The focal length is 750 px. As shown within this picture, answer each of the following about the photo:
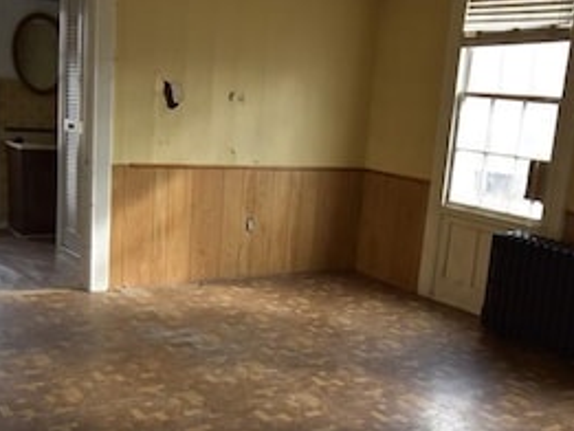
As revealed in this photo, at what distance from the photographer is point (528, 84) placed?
5182 millimetres

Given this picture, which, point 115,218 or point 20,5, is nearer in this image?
point 115,218

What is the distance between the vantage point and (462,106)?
5626mm

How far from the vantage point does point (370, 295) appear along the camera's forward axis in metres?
5.85

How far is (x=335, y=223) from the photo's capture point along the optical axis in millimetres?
6570

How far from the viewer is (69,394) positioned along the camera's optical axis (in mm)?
3506

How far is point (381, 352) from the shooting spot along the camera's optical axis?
4.44 metres

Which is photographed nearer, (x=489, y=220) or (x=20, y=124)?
(x=489, y=220)

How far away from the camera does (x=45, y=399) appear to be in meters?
3.44

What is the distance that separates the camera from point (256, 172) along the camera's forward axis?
6.06 m

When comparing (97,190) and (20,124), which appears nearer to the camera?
(97,190)

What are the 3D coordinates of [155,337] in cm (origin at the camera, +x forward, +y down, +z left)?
(444, 73, 78)

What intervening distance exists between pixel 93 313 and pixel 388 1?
350 cm

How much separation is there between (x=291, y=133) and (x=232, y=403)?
3.07 metres

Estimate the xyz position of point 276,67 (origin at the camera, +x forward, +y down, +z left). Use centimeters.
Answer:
(599, -114, 7)

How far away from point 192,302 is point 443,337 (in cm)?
176

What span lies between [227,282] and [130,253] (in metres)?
0.81

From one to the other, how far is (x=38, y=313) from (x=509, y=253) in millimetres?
3034

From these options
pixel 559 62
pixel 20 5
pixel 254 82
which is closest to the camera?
pixel 559 62

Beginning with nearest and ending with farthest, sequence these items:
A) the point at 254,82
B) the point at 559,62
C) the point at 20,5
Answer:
1. the point at 559,62
2. the point at 254,82
3. the point at 20,5

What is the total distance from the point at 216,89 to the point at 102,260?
4.98 ft

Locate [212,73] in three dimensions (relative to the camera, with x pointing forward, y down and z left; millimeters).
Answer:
(5683, -1025, 538)

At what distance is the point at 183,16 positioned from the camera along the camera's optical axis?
5477 mm
